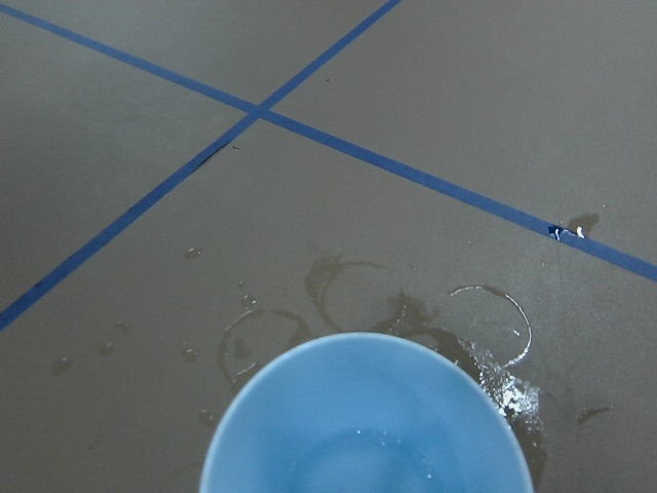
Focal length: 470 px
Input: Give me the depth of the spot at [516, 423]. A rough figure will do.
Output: 8 inches
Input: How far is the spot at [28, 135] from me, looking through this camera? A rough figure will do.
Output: 13 inches
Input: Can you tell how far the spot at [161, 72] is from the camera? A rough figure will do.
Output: 15 inches
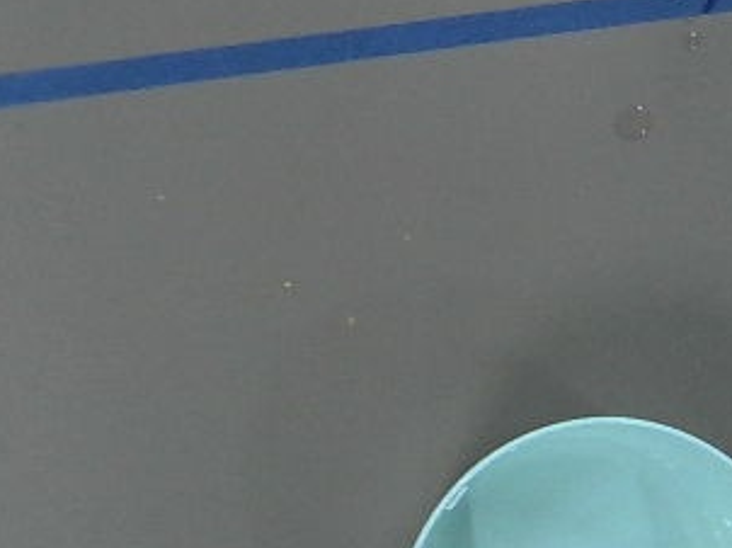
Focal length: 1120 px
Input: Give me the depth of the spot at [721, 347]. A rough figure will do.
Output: 15 inches
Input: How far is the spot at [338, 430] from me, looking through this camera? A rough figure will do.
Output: 15 inches
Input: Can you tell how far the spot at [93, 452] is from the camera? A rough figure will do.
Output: 15 inches
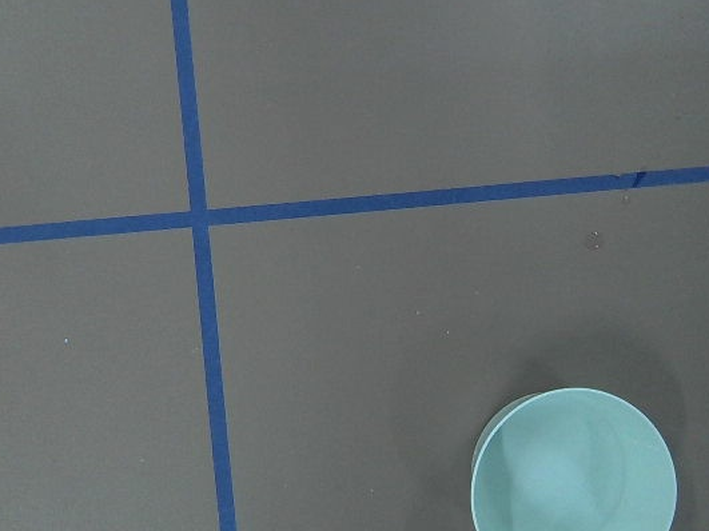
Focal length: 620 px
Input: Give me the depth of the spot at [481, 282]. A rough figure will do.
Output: 16 inches
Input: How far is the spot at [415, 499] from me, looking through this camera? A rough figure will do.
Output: 16 inches
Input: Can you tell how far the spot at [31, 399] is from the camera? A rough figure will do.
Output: 15 inches
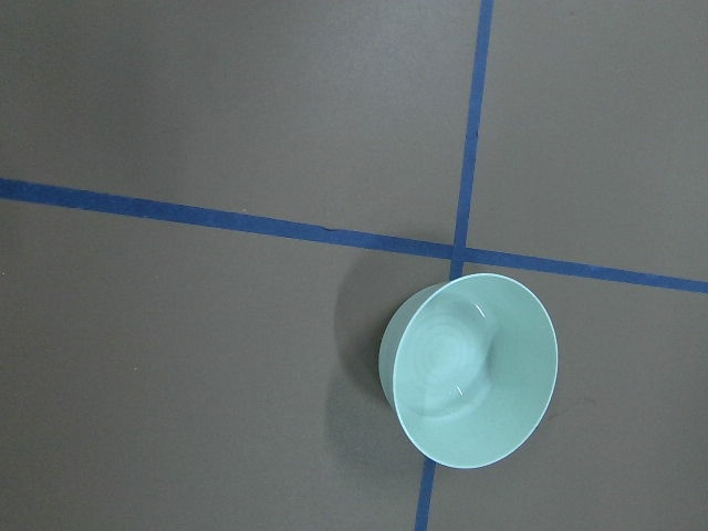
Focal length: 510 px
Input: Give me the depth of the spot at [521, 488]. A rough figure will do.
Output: 15 inches
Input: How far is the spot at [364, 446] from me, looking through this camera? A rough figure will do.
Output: 13 inches
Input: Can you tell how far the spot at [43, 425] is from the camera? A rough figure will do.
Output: 11 inches
